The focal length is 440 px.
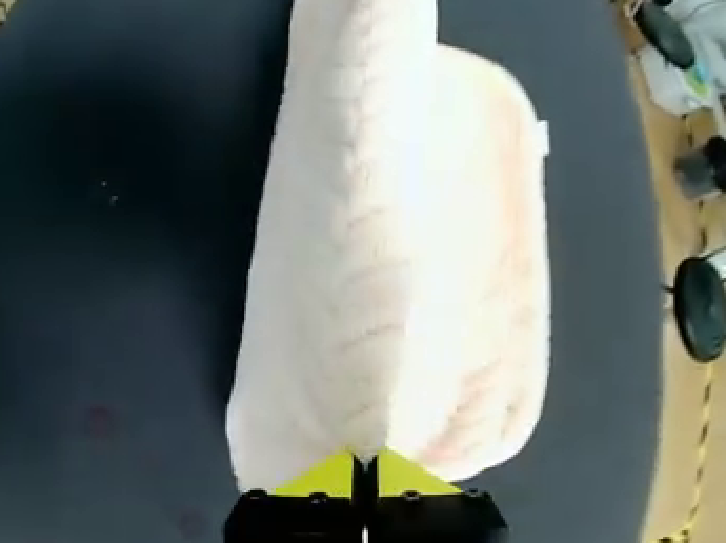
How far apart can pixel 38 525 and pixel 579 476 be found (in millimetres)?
412

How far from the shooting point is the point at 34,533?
7.69 inches

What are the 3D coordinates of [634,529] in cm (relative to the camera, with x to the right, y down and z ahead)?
(26.0, 24.2, 31.1)

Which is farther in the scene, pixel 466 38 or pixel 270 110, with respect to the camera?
pixel 466 38

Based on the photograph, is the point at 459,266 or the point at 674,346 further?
the point at 674,346

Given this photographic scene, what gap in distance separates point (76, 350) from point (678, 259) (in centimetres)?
177.5

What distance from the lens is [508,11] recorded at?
1.353 ft

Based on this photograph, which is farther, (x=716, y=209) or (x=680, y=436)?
(x=716, y=209)

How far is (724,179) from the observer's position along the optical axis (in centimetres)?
127.7

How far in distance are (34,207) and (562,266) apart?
0.414m

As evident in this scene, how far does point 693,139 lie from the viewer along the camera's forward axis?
5.156 ft

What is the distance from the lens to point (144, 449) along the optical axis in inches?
9.23

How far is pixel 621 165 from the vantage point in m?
0.403

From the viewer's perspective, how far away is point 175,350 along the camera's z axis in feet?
0.838

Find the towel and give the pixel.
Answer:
(392, 198)

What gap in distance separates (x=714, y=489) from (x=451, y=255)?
6.246ft

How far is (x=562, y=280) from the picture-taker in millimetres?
345

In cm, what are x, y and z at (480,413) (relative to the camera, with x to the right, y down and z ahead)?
(8.2, 9.8, 28.8)
